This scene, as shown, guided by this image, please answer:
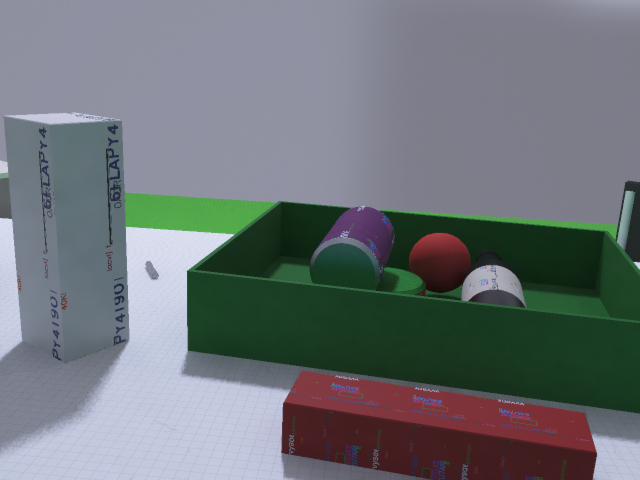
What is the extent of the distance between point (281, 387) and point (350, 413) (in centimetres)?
11.9

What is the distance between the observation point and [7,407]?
49.0cm

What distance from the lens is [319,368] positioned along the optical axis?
57.2 centimetres

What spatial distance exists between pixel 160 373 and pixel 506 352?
28.3cm

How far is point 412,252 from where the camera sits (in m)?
0.725

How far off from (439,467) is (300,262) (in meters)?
0.450

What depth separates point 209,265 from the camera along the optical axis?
24.22 inches

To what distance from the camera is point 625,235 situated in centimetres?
211.1

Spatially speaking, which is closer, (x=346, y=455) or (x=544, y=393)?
(x=346, y=455)

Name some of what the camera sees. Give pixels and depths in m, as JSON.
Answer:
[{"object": "box", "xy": [433, 432], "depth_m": 0.420}]

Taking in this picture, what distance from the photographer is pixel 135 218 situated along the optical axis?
472.3 centimetres

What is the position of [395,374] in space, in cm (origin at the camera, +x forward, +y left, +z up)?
(55.9, -6.3, -11.3)

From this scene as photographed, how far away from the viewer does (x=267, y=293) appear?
56.4 centimetres

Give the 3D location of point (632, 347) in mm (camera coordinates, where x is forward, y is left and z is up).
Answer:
(512, -240, -83)

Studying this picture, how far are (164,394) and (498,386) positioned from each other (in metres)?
0.267

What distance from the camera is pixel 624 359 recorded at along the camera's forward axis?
516mm

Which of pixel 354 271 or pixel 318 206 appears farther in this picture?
pixel 318 206
